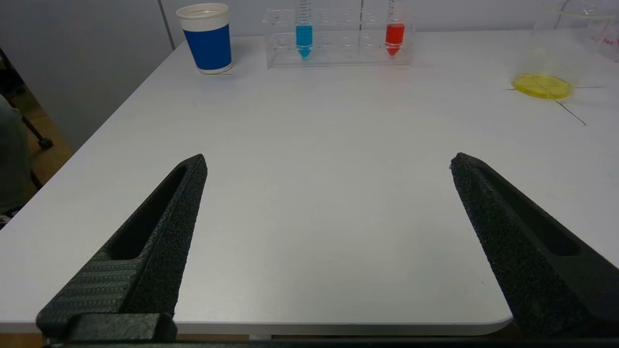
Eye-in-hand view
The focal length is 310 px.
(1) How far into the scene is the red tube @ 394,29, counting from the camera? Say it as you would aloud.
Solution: Forty-nine centimetres.
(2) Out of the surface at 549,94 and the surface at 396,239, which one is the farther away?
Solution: The surface at 549,94.
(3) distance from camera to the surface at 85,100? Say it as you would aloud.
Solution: Eighty-four centimetres.
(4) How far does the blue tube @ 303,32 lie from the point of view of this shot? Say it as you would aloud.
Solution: Fifty-one centimetres.
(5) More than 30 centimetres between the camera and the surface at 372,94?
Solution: Yep.
